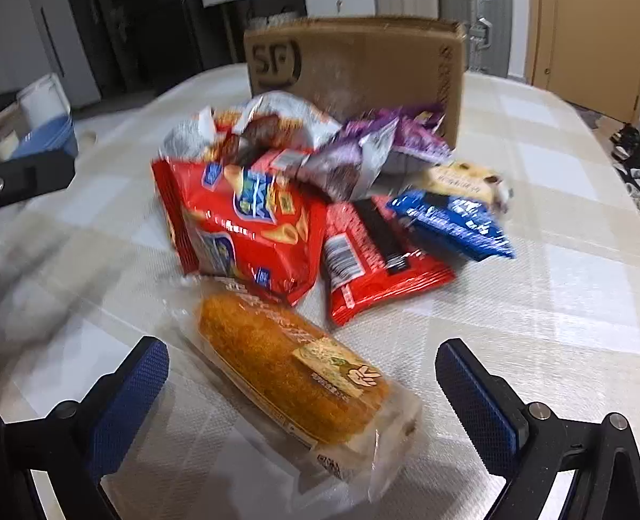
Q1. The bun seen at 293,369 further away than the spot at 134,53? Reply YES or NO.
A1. NO.

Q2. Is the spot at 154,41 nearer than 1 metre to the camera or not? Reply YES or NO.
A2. NO.

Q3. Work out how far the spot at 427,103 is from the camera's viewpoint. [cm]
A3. 25.4

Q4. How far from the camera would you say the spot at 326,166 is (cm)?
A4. 17.7

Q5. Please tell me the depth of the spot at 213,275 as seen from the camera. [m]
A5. 0.176

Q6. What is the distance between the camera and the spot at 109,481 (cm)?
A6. 11.6

